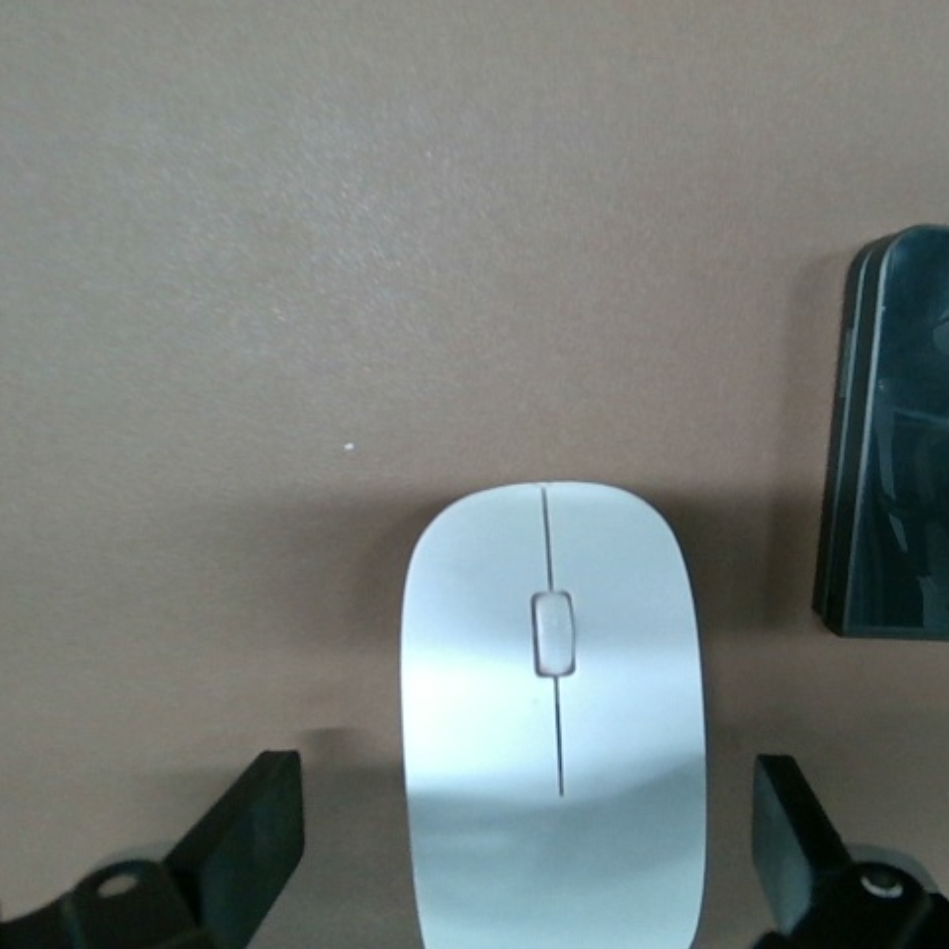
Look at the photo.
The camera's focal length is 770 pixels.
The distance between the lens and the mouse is 14.4 cm.
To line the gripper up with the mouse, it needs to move 0.6 cm right.
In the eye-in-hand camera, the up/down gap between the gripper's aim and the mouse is 2.8 cm up.
